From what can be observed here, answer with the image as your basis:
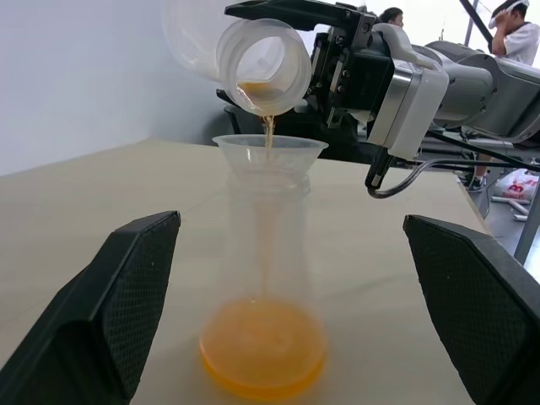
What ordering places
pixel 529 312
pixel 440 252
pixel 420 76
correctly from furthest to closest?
pixel 420 76 → pixel 440 252 → pixel 529 312

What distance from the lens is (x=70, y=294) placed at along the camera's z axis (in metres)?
0.059

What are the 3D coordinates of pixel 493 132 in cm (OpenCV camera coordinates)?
(17.1, -5.5, 25.2)

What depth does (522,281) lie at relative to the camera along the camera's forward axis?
0.062m

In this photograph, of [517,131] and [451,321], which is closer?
[451,321]

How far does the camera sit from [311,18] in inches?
7.41

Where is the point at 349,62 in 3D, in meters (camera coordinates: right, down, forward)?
(0.043, -0.077, 0.181)

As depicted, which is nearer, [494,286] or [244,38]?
[494,286]

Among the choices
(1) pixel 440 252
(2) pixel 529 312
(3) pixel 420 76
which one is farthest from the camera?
(3) pixel 420 76

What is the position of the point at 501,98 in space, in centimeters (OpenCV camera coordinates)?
(16.7, -7.6, 23.7)

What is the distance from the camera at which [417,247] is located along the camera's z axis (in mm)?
94

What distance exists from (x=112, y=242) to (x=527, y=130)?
0.952ft

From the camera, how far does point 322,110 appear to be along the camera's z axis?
0.211 m

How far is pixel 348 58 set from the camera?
180 millimetres

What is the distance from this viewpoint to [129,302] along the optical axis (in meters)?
0.066

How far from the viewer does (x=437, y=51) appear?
245mm

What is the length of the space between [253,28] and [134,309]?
0.525 ft

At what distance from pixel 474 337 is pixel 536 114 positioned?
0.245 m

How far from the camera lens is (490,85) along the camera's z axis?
22.8 centimetres

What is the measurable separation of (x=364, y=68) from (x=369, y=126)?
0.032 meters

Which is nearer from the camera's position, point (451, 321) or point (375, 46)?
point (451, 321)

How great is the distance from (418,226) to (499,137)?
0.222 m

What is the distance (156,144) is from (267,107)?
2.507 ft
